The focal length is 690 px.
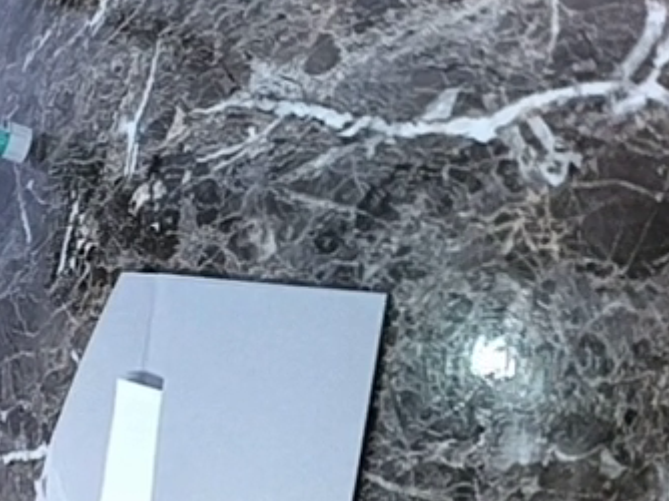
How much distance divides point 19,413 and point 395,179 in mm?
261

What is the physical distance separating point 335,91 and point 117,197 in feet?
0.446

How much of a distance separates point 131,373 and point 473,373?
14.4cm

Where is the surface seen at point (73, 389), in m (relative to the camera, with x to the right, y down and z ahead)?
(-0.114, 0.060, 0.280)

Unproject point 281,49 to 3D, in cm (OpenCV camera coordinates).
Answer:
(-2.0, -7.5, 24.8)

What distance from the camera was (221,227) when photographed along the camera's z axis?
9.77 inches

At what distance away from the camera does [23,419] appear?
0.336 m

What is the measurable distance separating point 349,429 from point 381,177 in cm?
7.3

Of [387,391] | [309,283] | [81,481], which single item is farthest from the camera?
[81,481]

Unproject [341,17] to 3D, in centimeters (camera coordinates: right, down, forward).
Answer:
(0.2, -8.1, 22.9)

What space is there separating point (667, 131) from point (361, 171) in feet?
0.305

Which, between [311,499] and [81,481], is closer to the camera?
[311,499]

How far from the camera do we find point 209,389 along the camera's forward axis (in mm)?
223

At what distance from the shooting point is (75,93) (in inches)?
14.86

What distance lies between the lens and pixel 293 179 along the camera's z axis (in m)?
0.227

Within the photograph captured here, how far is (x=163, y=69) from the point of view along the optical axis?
308 mm

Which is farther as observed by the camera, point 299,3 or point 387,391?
point 299,3

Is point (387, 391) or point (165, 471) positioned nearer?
point (387, 391)

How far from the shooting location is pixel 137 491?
9.21 inches

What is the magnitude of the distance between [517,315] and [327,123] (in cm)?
9.6

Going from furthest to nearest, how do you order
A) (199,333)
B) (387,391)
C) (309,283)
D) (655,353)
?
(199,333)
(309,283)
(387,391)
(655,353)

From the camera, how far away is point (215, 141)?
26.3 centimetres

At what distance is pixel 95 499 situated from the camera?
0.253 meters
